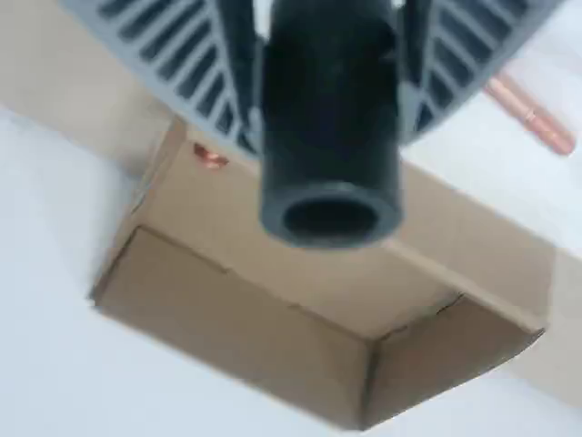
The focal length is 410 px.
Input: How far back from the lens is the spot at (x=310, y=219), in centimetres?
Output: 12.4cm.
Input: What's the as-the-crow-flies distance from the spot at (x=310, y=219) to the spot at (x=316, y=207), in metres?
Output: 0.004m.
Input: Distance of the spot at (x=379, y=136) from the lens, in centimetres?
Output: 11.3cm.
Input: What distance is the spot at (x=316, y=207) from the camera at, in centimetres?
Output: 12.4cm.
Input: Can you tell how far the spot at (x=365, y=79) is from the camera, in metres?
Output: 0.113m.
